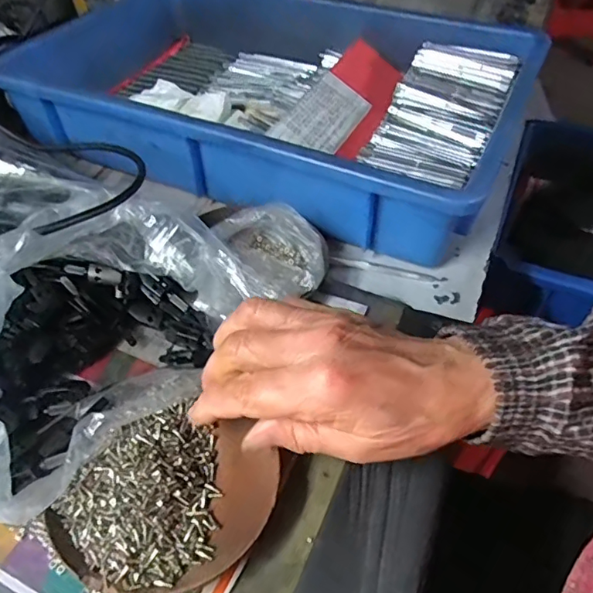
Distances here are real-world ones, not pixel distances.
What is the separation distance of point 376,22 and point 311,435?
467 millimetres

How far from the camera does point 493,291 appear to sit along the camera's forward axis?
498 mm

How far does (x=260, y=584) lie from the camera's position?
9.51 inches

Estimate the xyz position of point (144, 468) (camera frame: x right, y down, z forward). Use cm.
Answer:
(-7.6, 8.5, 25.4)

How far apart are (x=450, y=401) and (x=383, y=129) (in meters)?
0.309

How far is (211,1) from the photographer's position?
616 mm

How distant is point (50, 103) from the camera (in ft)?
1.438

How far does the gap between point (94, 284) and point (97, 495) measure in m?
0.146

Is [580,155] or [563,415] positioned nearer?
[563,415]

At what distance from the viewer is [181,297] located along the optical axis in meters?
0.340

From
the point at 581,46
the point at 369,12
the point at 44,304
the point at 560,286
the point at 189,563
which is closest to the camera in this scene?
the point at 189,563

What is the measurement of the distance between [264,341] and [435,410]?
84mm

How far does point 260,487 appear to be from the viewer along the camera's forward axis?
261mm

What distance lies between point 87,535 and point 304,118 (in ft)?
1.185

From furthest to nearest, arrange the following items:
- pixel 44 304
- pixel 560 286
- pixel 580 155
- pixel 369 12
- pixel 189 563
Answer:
pixel 580 155
pixel 369 12
pixel 560 286
pixel 44 304
pixel 189 563

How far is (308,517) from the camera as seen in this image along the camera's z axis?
0.265 metres

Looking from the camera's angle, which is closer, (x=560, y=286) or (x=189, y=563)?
(x=189, y=563)

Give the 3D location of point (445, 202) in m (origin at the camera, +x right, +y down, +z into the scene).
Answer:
(0.092, -0.058, 0.325)

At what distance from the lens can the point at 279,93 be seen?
21.88 inches

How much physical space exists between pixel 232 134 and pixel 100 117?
0.138 meters

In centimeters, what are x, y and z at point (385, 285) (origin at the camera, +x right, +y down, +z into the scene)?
(6.4, -0.8, 37.9)

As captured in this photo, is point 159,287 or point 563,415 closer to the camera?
point 563,415

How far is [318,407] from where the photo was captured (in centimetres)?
22.4
